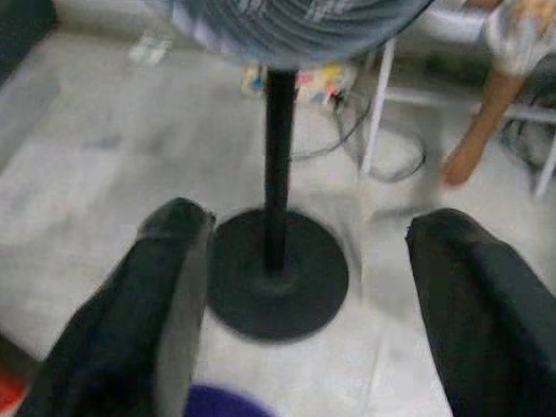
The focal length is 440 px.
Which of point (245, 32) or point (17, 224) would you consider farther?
point (17, 224)

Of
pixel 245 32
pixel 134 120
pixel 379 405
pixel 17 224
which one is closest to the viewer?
pixel 245 32

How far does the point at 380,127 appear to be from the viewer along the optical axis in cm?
107.2

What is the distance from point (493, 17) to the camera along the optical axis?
2.269ft

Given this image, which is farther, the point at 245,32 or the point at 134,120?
the point at 134,120

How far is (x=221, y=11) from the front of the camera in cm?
33.1

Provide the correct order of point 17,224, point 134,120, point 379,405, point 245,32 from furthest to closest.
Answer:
point 134,120 → point 17,224 → point 379,405 → point 245,32

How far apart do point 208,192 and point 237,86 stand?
0.359 metres

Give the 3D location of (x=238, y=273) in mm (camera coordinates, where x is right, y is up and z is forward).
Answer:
(-76, -124, 829)

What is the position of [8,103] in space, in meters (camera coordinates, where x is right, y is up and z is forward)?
(-0.677, 0.262, 1.083)

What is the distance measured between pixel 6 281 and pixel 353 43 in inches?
31.97

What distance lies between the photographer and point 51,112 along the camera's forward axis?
1.071 m

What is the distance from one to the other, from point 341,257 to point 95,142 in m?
0.630

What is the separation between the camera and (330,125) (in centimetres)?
107.8

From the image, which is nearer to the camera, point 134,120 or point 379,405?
point 379,405

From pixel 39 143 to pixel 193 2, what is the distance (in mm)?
840

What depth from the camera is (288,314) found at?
0.789 meters

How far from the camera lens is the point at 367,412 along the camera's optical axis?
724 mm

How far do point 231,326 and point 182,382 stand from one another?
734mm

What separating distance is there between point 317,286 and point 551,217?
1.748ft

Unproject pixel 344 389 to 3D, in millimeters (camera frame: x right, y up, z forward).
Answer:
(112, -307, 741)

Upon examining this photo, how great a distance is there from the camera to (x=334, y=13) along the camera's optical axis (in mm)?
313

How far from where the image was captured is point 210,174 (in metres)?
0.973
